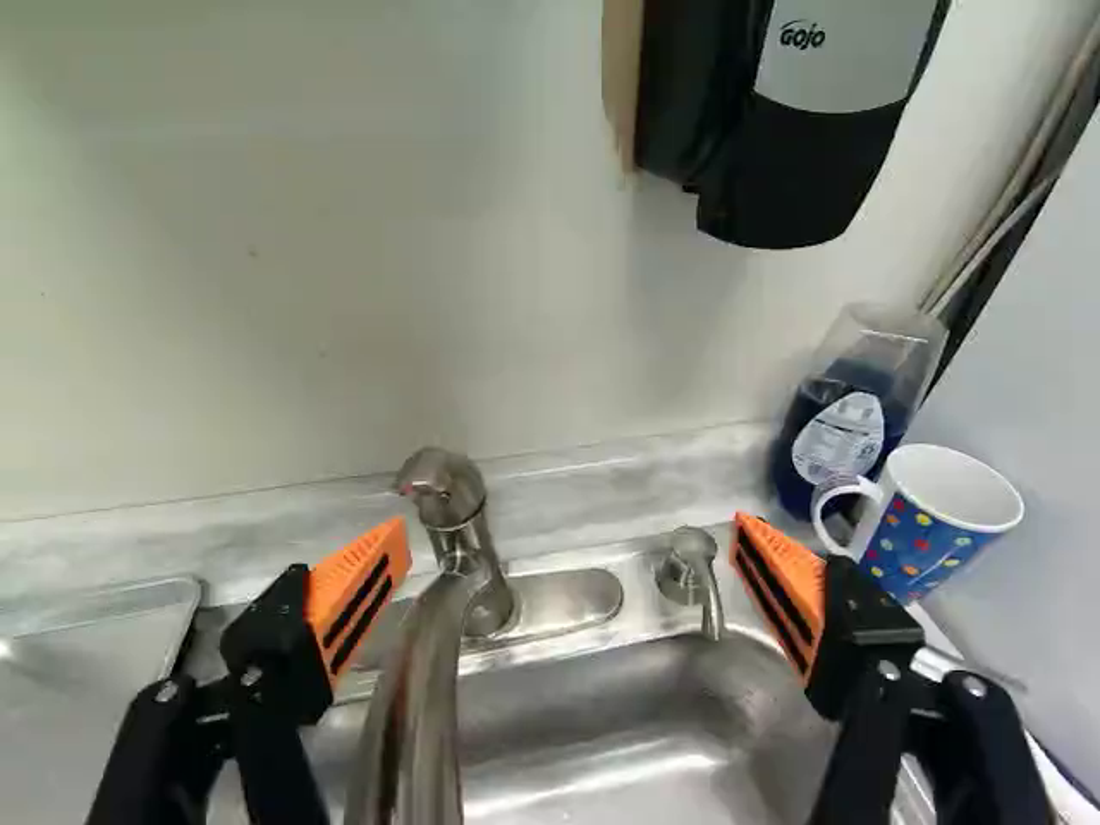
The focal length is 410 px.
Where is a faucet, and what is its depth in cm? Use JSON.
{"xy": [406, 782], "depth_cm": 13.1}
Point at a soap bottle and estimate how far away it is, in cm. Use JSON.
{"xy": [877, 360], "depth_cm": 30.6}
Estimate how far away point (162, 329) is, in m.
0.265
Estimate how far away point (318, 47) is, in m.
0.198
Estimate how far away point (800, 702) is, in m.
0.344
